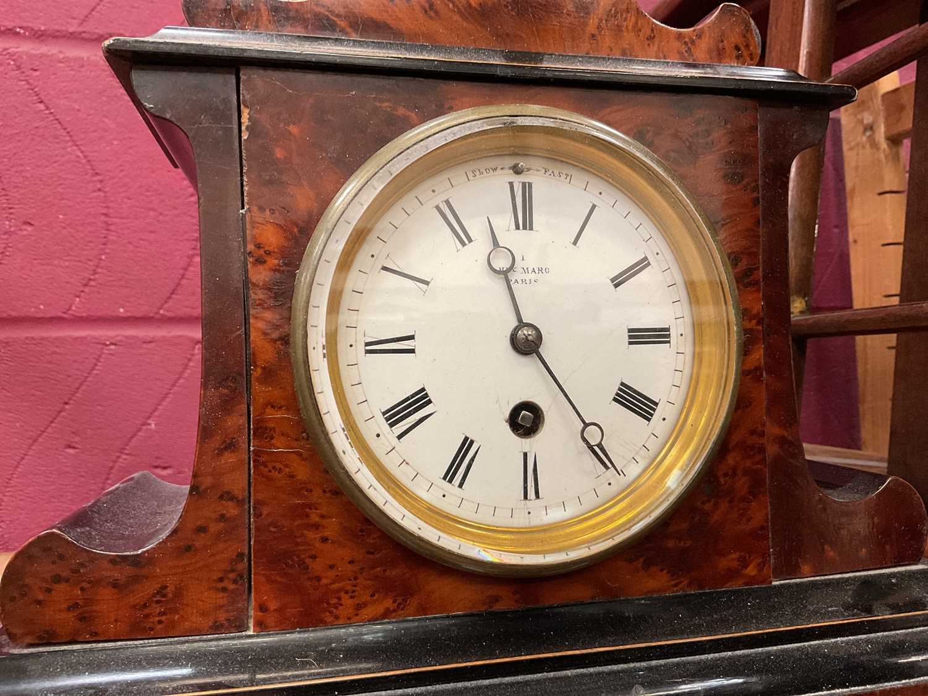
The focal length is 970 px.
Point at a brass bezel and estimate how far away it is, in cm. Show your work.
Position in the image: (699, 287)
Edge pixels: (521, 105), (569, 569)
Size in pixels = √((569 − 521)² + (569 − 105)²) = 466 px
Physical size ≈ 11.8 cm
Distance from the camera = focal length × physical size / size in pixels = 970 × 11.8 / 466 = 24.6 cm
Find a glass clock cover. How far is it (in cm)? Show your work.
Position in the image: (515, 339)
Edge pixels: (497, 109), (534, 573)
Size in pixels = √((534 − 497)² + (573 − 109)²) = 465 px
Physical size ≈ 11.6 cm
Distance from the camera = focal length × physical size / size in pixels = 970 × 11.6 / 465 = 24.2 cm
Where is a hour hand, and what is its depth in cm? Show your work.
Position in the image: (503, 266)
Edge pixels: (487, 217), (539, 344)
Size in pixels = √((539 − 487)² + (344 − 217)²) = 137 px
Physical size ≈ 3.4 cm
Distance from the camera = focal length × physical size / size in pixels = 970 × 3.4 / 137 = 24.1 cm
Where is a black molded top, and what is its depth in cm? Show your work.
Position in the image: (471, 66)
Edge pixels: (109, 44), (855, 94)
Size in pixels = √((855 − 109)² + (94 − 44)²) = 748 px
Physical size ≈ 18.8 cm
Distance from the camera = focal length × physical size / size in pixels = 970 × 18.8 / 748 = 24.4 cm
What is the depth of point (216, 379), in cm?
23.5
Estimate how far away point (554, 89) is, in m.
0.253
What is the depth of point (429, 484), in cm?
23.7
